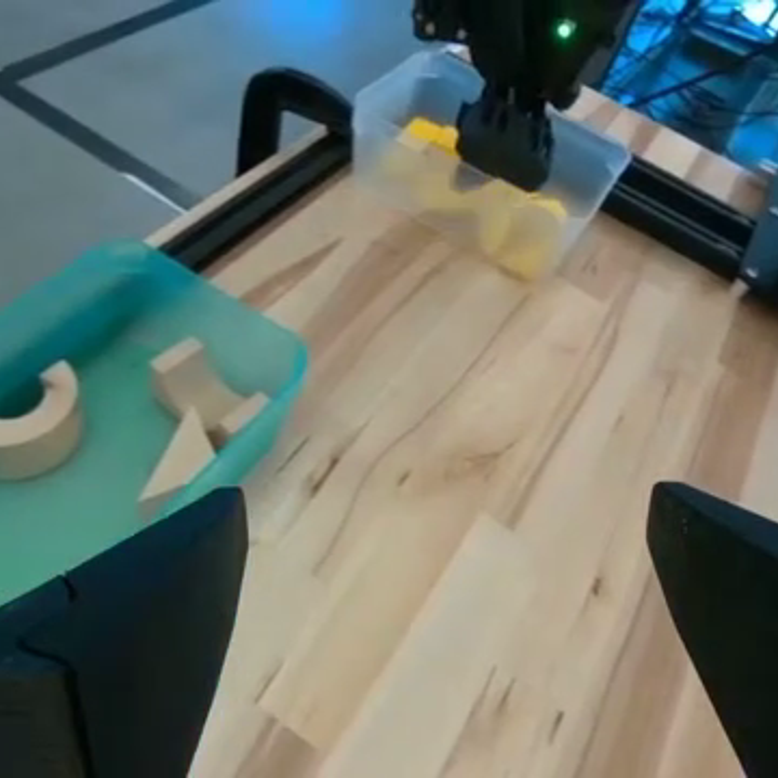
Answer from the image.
Operator: Viewing this photo on a small screen that starts at the top and scrolls down, which of the pale wood block located at <186, 381> or the pale wooden bar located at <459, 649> comes into view last? Answer in JSON.
Robot: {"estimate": "the pale wooden bar"}
Operator: A scanner reads this picture one horizontal line at a time, beginning with the top line. Which of the pale wooden bar or the pale wood block located at <186, 381> does it reach first? Answer in JSON.
Robot: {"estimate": "the pale wood block"}
Operator: Suppose a bug flipped the camera feed horizontally. Would the pale wooden bar then show up to the right or left of the pale wood block located at <186, 381>? Answer in JSON.
Robot: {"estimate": "left"}
Operator: If the pale wood block located at <186, 381> slid straight toward the gripper, which way would it move across this image, left or right? Answer in JSON.
Robot: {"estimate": "right"}
